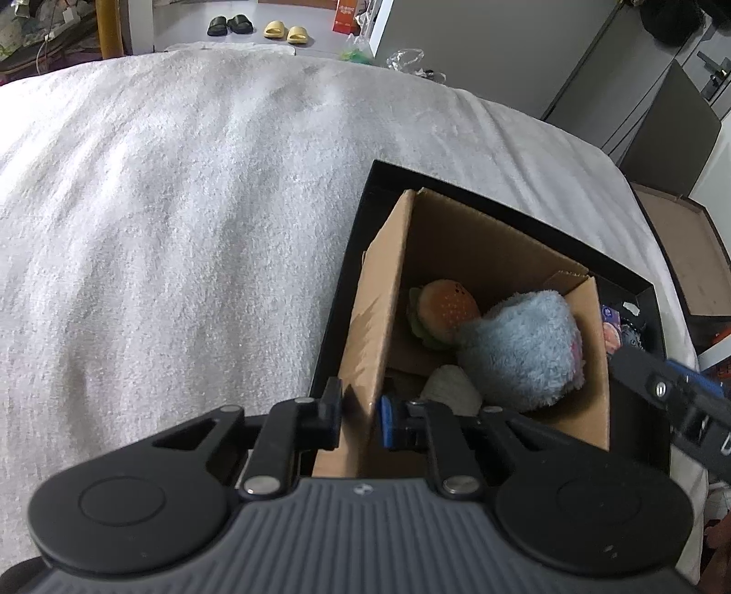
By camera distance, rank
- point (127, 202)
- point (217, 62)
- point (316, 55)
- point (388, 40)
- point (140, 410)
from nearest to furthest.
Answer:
point (140, 410)
point (127, 202)
point (217, 62)
point (388, 40)
point (316, 55)

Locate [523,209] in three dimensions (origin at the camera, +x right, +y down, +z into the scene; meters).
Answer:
(0.200, -0.115, 0.372)

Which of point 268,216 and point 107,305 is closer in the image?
point 107,305

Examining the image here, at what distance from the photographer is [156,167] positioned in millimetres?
279

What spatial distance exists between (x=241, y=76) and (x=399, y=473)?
51.2cm

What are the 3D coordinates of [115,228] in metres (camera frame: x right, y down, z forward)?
(-0.219, -0.067, 0.240)

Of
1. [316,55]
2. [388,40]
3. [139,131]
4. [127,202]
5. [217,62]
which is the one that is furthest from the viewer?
[316,55]

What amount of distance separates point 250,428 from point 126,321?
0.181 metres

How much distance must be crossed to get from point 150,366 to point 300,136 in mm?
284

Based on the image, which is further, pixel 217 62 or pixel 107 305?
pixel 217 62

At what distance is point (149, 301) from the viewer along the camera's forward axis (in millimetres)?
217

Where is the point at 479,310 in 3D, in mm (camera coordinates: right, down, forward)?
(92, 6, 254)

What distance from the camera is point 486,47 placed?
1056mm

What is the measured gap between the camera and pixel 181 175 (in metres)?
0.283

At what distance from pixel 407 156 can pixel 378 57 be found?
113.8 centimetres

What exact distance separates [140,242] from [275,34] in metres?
1.692

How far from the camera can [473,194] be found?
0.994 ft

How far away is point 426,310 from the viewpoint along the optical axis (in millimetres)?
219

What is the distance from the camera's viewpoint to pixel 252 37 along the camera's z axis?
1.286 meters

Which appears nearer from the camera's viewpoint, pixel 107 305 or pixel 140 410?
pixel 140 410

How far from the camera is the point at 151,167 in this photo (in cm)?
27.8

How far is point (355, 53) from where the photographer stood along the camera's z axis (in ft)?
3.589

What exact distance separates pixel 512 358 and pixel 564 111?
1.659 metres
